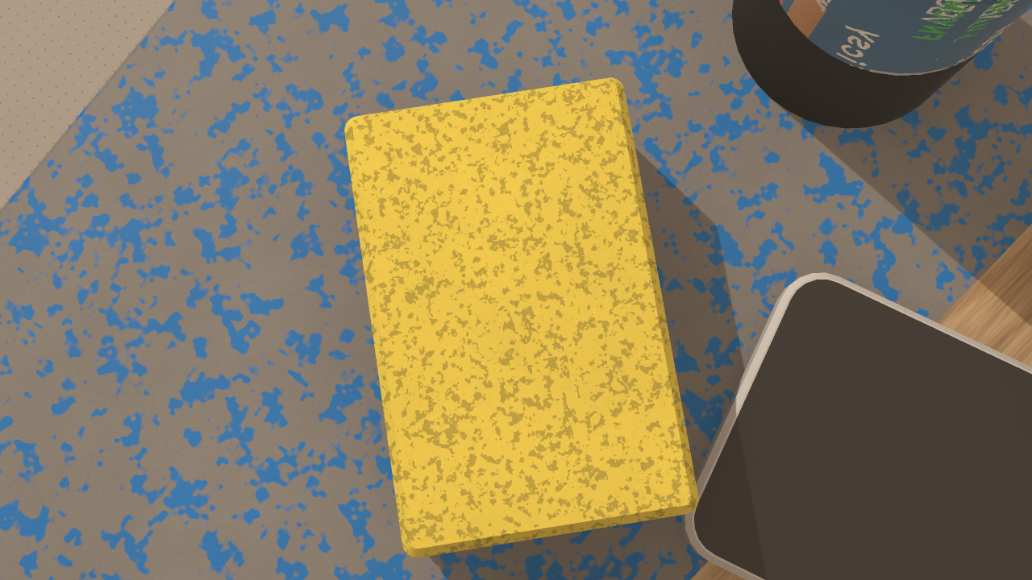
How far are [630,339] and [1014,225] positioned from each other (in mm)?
113

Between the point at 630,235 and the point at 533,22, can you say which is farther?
the point at 533,22

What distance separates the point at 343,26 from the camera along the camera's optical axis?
11.64 inches

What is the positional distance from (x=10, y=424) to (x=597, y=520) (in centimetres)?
14.8

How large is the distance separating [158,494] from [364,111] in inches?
4.30

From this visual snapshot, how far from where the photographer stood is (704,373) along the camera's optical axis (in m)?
0.281

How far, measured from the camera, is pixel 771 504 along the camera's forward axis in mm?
268

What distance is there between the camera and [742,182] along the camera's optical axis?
289mm

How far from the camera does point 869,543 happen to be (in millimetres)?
267

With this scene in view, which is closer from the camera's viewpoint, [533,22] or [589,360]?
[589,360]

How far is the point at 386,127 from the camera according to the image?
10.10 inches

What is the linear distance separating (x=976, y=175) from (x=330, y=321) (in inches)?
6.68

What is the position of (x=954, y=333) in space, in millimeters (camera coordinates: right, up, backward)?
(107, -11, -275)

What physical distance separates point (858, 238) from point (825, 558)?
81mm

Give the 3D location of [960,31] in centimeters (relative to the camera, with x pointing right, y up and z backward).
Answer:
(9.0, 5.2, -22.7)

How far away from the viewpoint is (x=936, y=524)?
0.877 feet

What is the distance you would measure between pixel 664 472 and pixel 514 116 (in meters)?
0.087

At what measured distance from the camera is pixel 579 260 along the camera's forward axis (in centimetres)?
25.2

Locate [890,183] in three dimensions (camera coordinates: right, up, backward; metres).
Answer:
(0.096, 0.027, -0.289)

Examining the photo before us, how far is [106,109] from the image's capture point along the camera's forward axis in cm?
29.2
